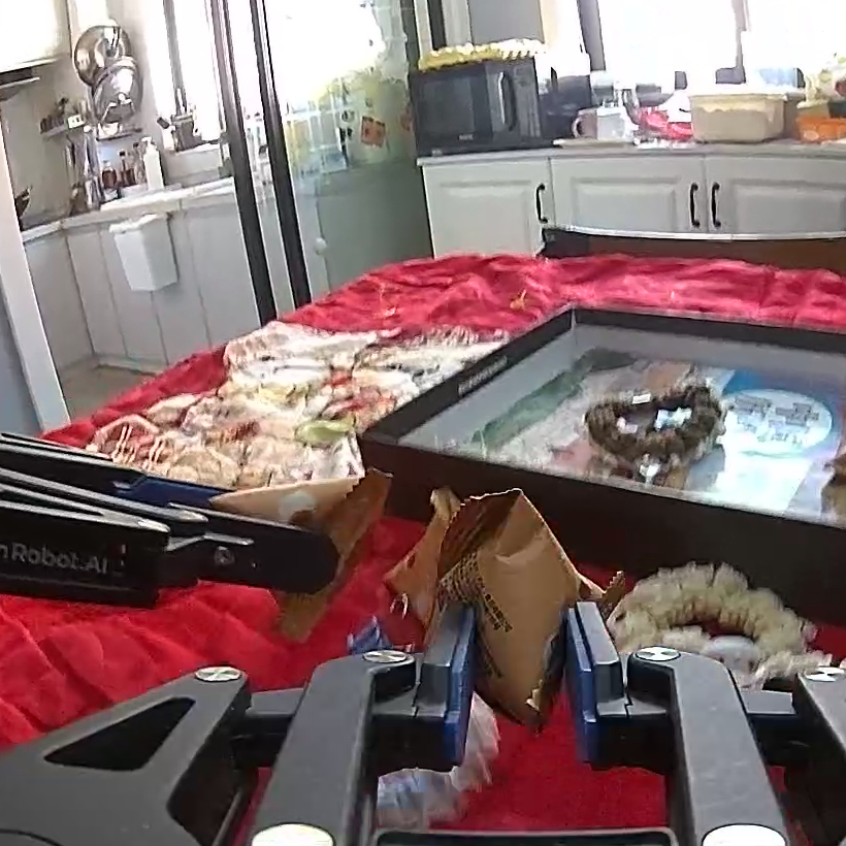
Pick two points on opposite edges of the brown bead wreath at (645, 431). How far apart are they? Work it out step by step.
Physical span ≈ 6.7 cm
Opposite edges: (592, 441), (722, 417)
Apparent span = √((722 − 592)² + (441 − 417)²) = 132 px
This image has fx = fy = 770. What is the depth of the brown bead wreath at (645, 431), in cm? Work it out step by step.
Distance from the camera = focal length × physical span ÷ apparent span = 770 × 6.7 ÷ 132 = 39.1 cm
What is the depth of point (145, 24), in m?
3.214
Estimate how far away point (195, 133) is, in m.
3.321
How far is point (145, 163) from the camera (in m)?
3.348
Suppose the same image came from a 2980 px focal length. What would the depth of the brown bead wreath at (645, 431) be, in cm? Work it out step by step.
Distance from the camera = focal length × physical span ÷ apparent span = 2980 × 6.7 ÷ 132 = 151.3 cm
